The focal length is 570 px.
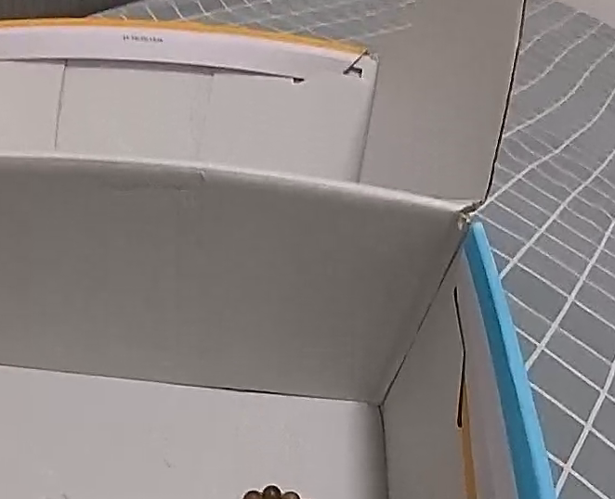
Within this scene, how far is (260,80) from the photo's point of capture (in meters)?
0.402

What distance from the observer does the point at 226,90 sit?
0.400 metres

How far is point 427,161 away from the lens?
267 millimetres

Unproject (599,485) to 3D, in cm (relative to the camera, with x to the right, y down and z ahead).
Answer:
(15.8, 11.7, 25.7)

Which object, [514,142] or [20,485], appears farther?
[514,142]

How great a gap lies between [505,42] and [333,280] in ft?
0.369

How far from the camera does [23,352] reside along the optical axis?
0.785 feet

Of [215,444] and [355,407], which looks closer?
[215,444]

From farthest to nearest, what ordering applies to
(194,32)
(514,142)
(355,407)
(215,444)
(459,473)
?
1. (514,142)
2. (194,32)
3. (355,407)
4. (215,444)
5. (459,473)

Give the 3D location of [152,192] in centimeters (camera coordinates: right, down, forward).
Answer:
(-5.1, -2.0, 18.7)

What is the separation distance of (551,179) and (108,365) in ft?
1.491

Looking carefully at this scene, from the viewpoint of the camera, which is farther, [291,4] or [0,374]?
[291,4]

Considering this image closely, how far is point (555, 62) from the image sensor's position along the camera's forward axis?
2.599 ft

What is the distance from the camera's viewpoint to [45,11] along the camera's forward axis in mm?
673

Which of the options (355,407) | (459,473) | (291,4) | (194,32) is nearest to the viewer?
(459,473)

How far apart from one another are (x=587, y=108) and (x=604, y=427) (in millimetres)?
566

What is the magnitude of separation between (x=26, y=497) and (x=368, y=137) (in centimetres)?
32.0

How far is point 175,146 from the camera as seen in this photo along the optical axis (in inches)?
15.67

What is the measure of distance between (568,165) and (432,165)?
0.383m

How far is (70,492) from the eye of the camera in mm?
206

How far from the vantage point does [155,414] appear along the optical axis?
0.242 m

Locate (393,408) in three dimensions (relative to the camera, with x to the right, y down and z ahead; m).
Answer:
(0.039, 0.071, 0.248)

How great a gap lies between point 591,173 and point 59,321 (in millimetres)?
551
